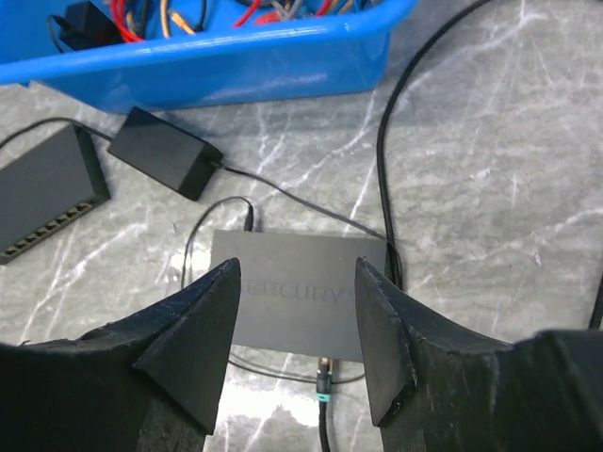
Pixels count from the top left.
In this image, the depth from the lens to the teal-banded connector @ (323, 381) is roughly 299mm.
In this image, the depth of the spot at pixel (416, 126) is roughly 345mm.
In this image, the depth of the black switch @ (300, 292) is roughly 310mm.
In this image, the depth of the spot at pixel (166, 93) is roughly 369mm.
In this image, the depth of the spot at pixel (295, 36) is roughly 251mm.
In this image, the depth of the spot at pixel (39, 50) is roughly 368mm.
